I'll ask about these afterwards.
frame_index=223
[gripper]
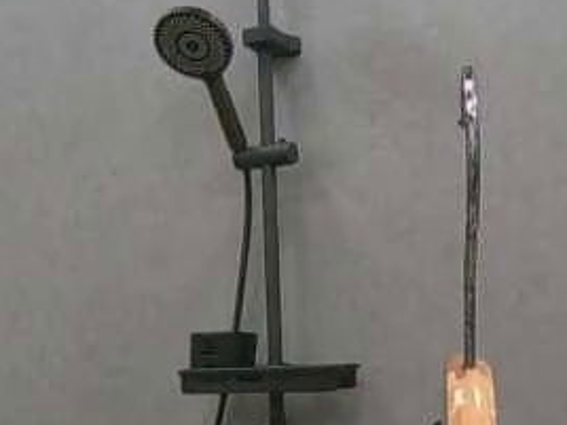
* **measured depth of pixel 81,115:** 5.4 feet.
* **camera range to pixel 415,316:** 4.2 feet.
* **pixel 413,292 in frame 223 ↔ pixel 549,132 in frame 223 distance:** 1.1 feet.
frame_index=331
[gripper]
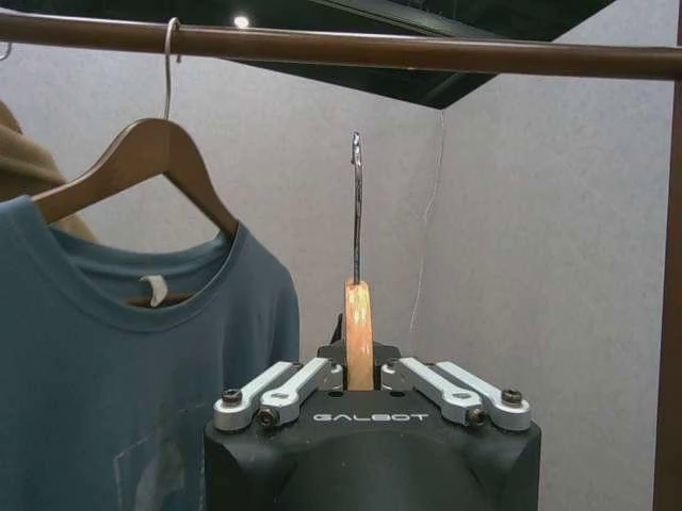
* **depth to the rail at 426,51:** 1.1 feet.
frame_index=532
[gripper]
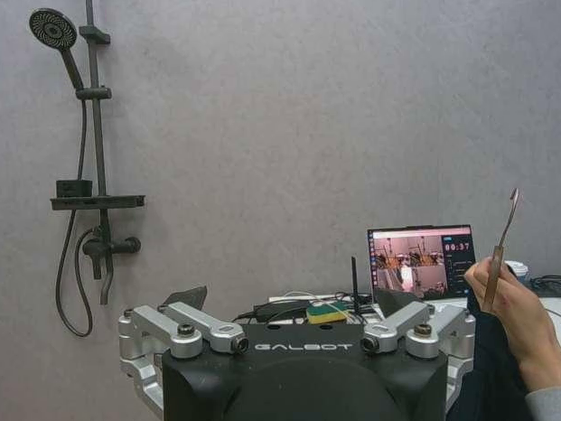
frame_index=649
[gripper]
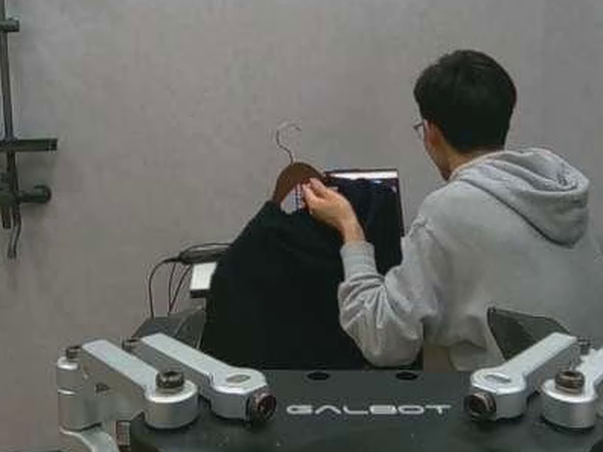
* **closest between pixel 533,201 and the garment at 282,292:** Pixel 533,201.
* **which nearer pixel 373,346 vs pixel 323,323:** Pixel 373,346.
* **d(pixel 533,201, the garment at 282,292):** 1.7 feet.
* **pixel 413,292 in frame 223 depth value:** 4.2 feet.
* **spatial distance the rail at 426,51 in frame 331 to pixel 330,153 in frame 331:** 2.6 feet.
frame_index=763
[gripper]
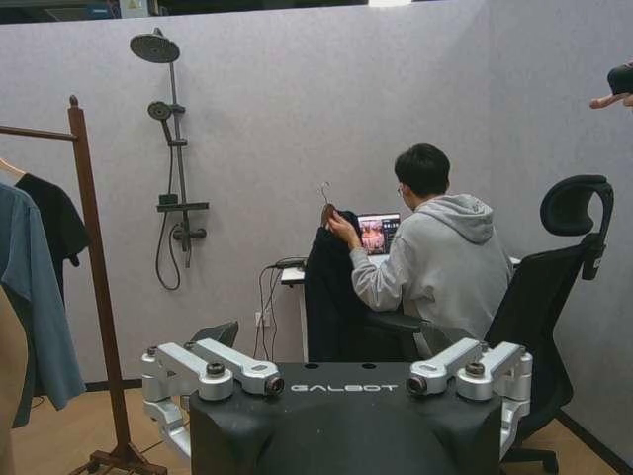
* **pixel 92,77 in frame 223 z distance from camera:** 5.4 feet.
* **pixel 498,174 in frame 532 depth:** 4.1 feet.
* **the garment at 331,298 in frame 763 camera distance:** 4.5 feet.
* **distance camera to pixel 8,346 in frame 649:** 6.5 feet.
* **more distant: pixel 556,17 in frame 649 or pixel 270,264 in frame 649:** Pixel 556,17 in frame 649.
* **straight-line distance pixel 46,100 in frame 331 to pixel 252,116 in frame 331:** 1.5 feet.
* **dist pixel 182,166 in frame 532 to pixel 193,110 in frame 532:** 0.6 feet.
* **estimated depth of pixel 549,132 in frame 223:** 4.0 feet.
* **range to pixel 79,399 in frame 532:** 4.2 feet.
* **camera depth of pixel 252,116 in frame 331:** 3.5 feet.
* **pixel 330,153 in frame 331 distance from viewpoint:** 3.7 feet.
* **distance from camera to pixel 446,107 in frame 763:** 7.2 feet.
